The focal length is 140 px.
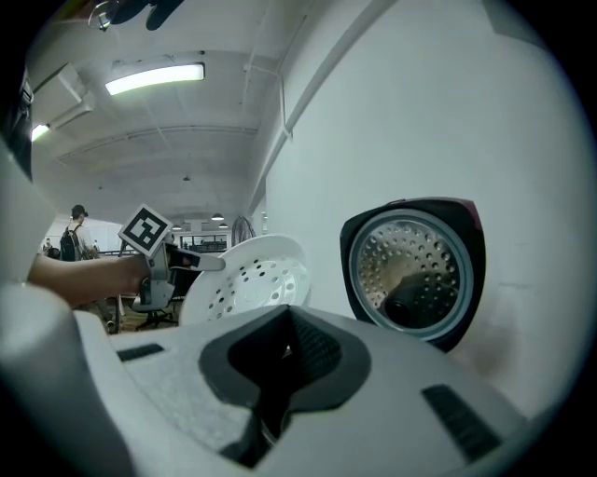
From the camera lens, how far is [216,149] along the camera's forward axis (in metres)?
2.751

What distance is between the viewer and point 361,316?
0.891 ft

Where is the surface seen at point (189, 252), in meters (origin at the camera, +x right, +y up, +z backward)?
(-0.174, -0.025, -0.213)

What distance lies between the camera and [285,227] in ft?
4.126

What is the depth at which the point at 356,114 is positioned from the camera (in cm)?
43.5

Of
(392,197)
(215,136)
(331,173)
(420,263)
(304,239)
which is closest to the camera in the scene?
(420,263)

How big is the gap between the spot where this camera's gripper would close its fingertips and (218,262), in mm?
202

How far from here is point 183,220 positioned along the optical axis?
4.625 meters

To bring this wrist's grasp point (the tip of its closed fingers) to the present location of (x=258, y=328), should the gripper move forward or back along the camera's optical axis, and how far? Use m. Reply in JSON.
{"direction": "back", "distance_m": 0.032}

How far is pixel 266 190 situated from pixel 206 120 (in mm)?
1881

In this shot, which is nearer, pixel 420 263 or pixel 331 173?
pixel 420 263

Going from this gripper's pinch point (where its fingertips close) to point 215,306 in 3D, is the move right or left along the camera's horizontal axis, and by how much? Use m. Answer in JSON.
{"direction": "left", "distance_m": 0.131}

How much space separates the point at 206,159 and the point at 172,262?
155.73 inches

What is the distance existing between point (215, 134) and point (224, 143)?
0.313m

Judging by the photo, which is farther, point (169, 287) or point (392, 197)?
point (392, 197)

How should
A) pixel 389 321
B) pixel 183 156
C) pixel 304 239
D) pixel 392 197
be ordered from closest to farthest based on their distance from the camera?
pixel 389 321 → pixel 392 197 → pixel 304 239 → pixel 183 156

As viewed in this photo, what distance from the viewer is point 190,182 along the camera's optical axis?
11.355 feet

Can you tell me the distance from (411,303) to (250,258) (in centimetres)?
32.0

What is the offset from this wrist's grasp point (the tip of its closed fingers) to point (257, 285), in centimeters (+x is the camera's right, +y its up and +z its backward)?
(-5.1, -3.2, -13.3)

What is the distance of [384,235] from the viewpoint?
222mm

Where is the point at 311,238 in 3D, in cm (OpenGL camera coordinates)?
(12.6, -0.7, -85.5)

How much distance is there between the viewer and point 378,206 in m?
0.419

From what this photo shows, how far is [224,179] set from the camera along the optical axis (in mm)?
3790

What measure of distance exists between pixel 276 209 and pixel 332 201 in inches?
37.48

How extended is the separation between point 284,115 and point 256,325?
4.884 ft

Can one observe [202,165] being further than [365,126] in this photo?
Yes

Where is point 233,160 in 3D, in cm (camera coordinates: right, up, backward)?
(-149.0, 203.1, -327.7)
